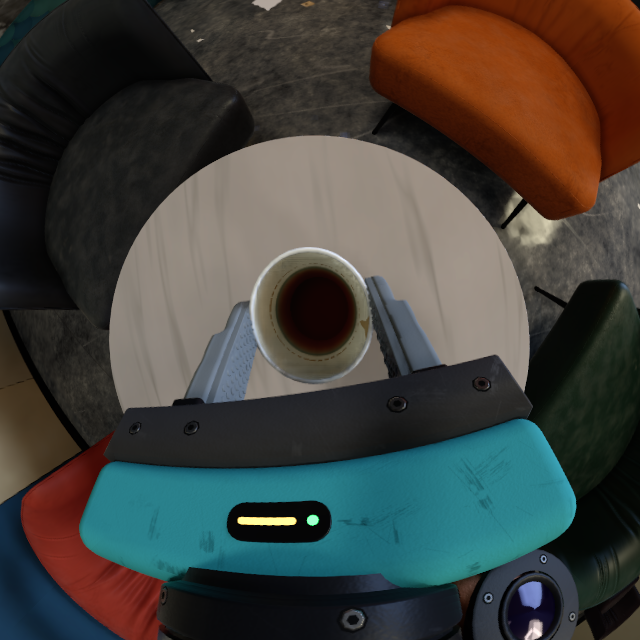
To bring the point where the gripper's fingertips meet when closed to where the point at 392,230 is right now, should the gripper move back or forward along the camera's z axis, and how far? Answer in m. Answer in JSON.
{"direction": "forward", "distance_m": 0.147}

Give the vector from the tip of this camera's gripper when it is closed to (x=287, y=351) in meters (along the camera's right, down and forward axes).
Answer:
(-0.014, 0.027, 0.016)

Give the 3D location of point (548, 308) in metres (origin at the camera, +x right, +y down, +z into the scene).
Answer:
(0.850, -0.043, 0.805)

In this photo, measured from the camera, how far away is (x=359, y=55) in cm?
75.5

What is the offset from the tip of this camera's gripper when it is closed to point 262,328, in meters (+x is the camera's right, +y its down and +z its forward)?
(-0.027, 0.013, 0.002)

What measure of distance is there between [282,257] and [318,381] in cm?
6.6

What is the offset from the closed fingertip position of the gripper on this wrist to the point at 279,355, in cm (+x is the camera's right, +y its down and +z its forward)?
(-1.8, 2.8, 0.5)

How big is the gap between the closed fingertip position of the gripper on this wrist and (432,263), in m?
0.206

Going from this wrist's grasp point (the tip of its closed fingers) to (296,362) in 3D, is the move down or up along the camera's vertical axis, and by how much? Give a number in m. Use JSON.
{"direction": "down", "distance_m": 0.033}

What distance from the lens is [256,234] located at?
0.311 meters

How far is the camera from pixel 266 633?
1.9 centimetres

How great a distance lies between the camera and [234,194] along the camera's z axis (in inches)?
12.11

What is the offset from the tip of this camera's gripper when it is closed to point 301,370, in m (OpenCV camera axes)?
(-0.005, 0.037, 0.003)

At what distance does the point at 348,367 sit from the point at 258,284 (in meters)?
0.063

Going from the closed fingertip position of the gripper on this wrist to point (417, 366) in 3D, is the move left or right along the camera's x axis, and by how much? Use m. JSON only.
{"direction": "right", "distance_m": 0.035}

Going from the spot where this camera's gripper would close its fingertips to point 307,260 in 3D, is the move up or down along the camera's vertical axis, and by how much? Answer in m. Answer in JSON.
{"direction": "up", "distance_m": 0.025}

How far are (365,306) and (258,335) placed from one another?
59mm

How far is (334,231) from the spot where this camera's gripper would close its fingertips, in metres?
0.178

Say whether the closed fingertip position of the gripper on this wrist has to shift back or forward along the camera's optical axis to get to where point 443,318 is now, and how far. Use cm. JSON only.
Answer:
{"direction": "forward", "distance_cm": 15.2}

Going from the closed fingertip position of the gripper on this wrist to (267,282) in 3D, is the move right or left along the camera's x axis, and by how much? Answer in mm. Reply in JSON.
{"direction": "left", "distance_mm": 23}
